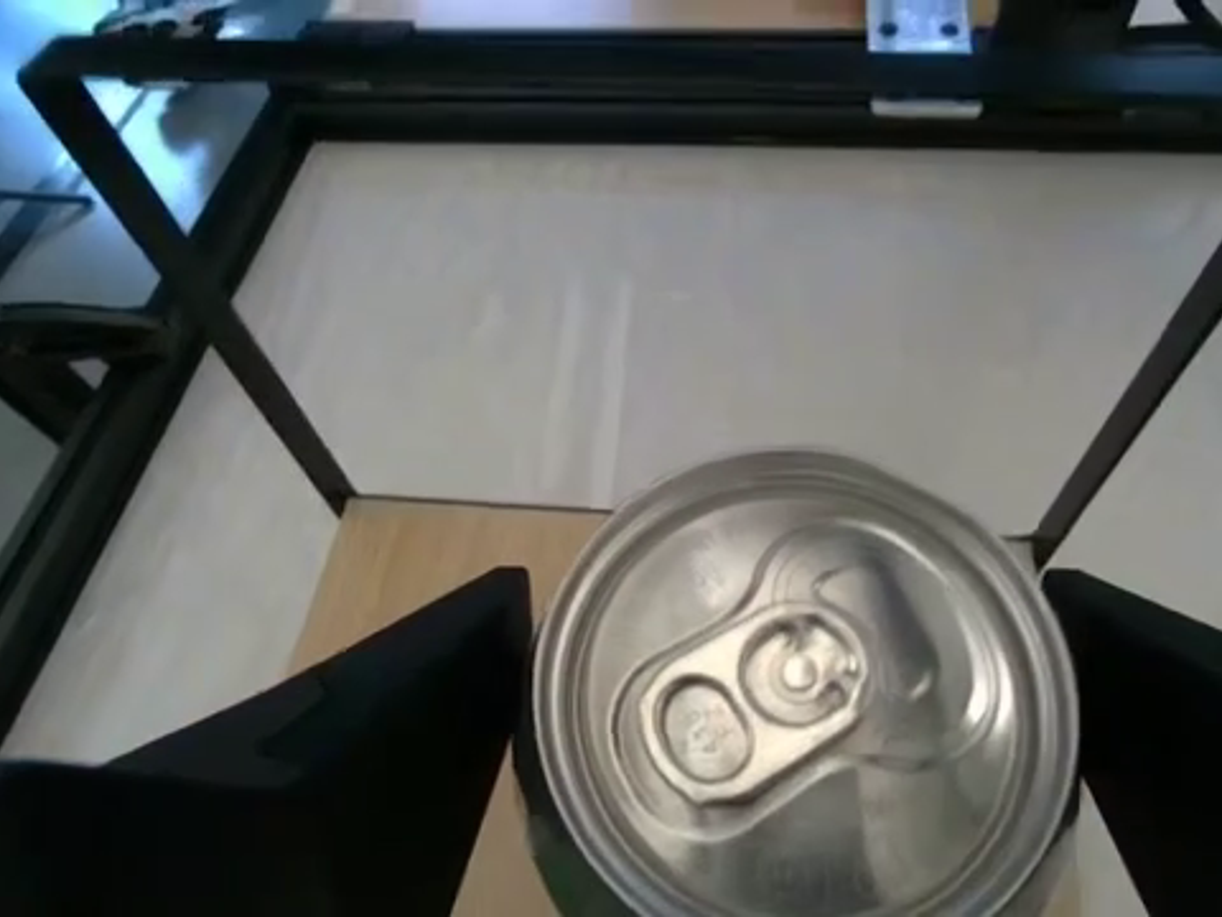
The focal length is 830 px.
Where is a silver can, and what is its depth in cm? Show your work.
Location: (800, 739)
Edge pixels: (534, 680), (1073, 687)
Size in the image = √((1073 - 534)² + (687 - 680)²) = 539 px
Physical size ≈ 5.4 cm
Distance = focal length · physical size / size in the image = 830 · 5.4 / 539 = 8.3 cm
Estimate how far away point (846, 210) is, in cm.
35.8
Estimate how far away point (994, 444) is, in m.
0.29
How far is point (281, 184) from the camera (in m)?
0.38
